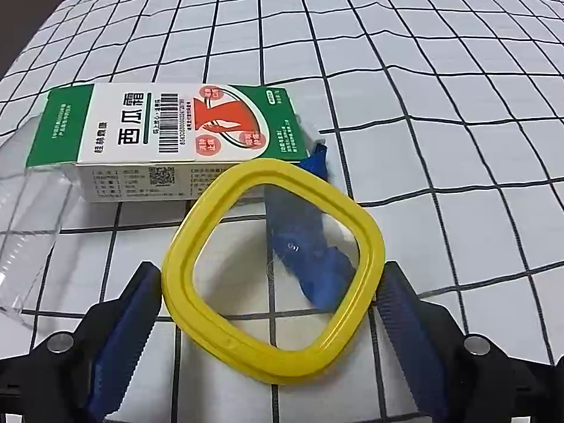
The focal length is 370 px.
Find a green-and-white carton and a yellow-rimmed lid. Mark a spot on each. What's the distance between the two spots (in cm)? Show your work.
Green-and-white carton: at (137, 143), depth ≈ 14.1 cm
Yellow-rimmed lid: at (254, 357), depth ≈ 10.4 cm
Difference in the image plane ≈ 8.4 cm
Depth difference = 14.1 - 10.4 = 3.7 cm
Total distance = √(difference in the image plane² + depth difference²) = √(8.4² + 3.7²) = 9.2 cm
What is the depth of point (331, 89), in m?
0.213
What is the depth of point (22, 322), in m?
0.146
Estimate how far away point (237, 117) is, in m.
0.162
